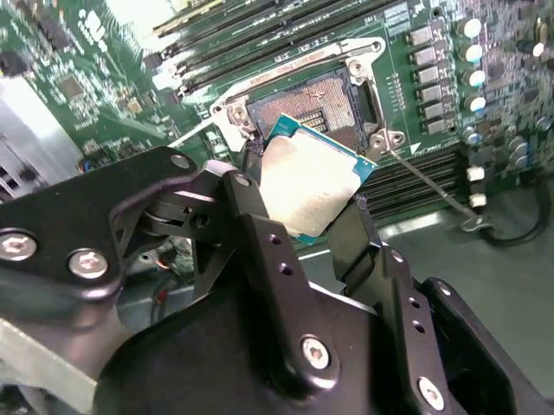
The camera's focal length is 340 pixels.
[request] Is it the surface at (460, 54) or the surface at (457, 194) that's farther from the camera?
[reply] The surface at (457, 194)
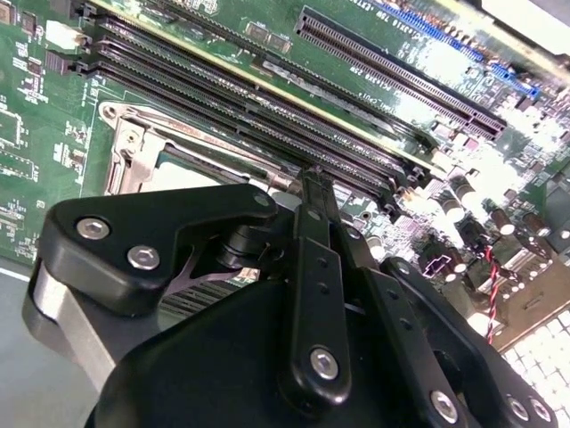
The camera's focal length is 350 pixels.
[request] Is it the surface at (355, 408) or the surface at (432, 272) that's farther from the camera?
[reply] The surface at (432, 272)
